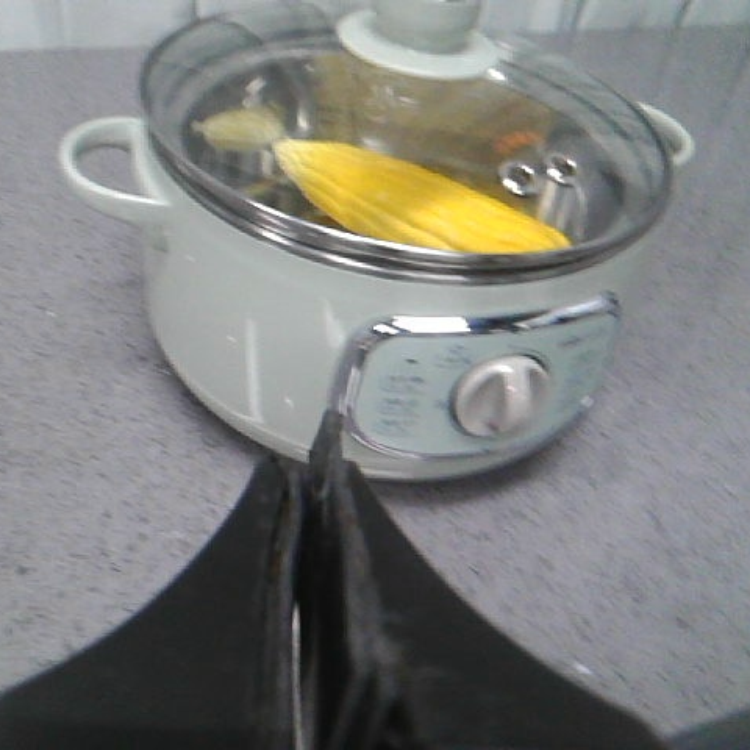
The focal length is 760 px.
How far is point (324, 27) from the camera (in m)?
0.429
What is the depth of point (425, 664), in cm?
6.5
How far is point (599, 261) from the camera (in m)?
0.286
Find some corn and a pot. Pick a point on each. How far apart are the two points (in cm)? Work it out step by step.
Corn: pixel (382, 196), depth ≈ 39.5 cm
Pot: pixel (455, 358), depth ≈ 28.5 cm
Offset in the image plane ≈ 8.3 cm
Depth offset = 39.5 - 28.5 = 11.0 cm
Total distance = sqrt(offset in the image plane^2 + depth offset^2) = sqrt(8.3^2 + 11.0^2) = 13.8 cm
